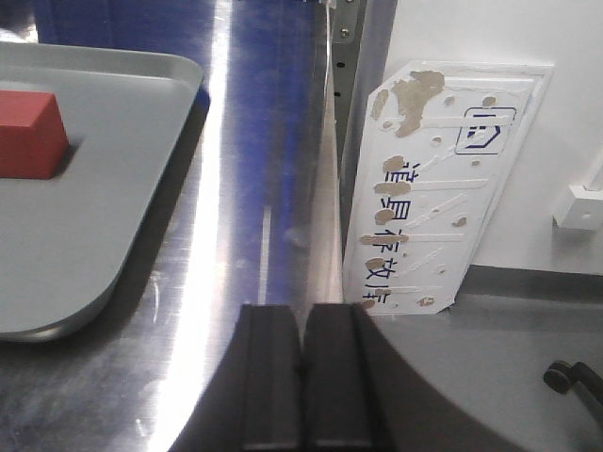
Depth-wise, how much farther is the point at 347,185 than the point at 400,366?

about 90.4 cm

Under 200 cm from the camera, the white placard near 433,188?

yes

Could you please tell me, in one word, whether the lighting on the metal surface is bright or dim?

Bright

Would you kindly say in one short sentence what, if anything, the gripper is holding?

The gripper isn't holding anything.

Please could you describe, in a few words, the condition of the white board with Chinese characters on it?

Worn, with brownish patches

Depth to the point at 111,161, please.

about 28.5 cm

